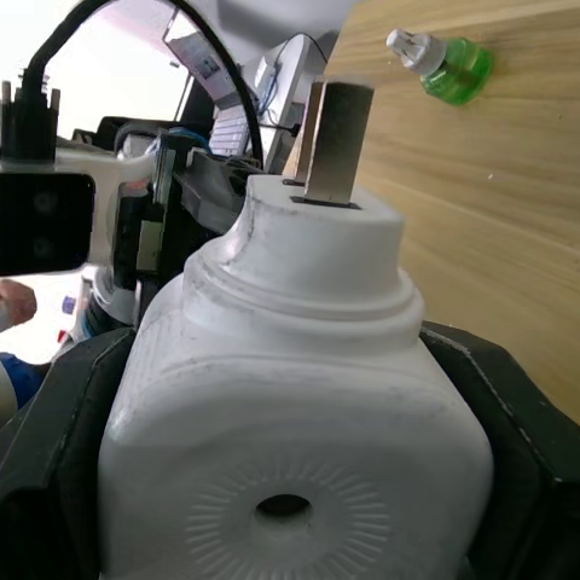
What's the camera depth reading for the capless green bottle located at (453, 67) (mm)? Roughly is fine. approx. 342 millimetres
What's the end-to-end length of the capless green bottle located at (453, 67) (mm)? Roughly is fine. approx. 80 millimetres
